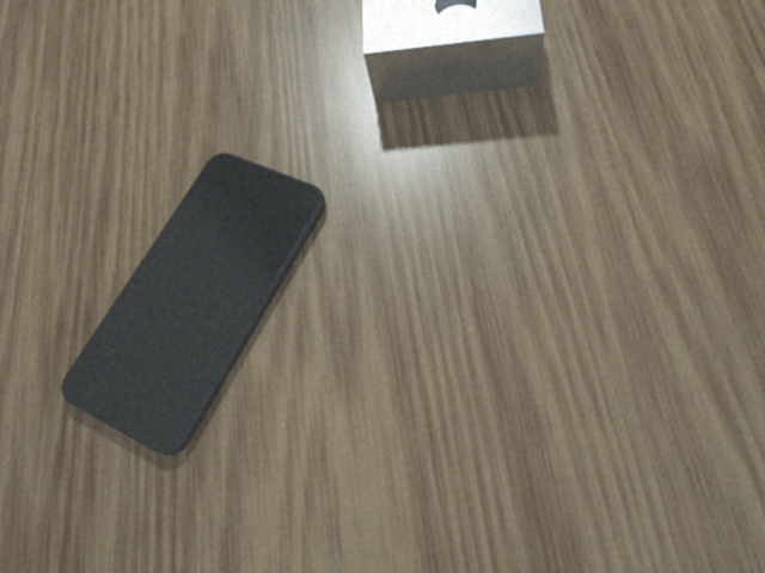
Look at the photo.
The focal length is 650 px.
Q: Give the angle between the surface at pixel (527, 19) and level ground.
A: 0°
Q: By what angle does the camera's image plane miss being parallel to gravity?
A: 66°
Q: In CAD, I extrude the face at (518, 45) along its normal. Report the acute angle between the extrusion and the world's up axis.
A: 90°
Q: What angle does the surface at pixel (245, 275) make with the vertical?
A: 90°
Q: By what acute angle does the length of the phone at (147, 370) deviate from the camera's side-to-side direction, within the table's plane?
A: 63°
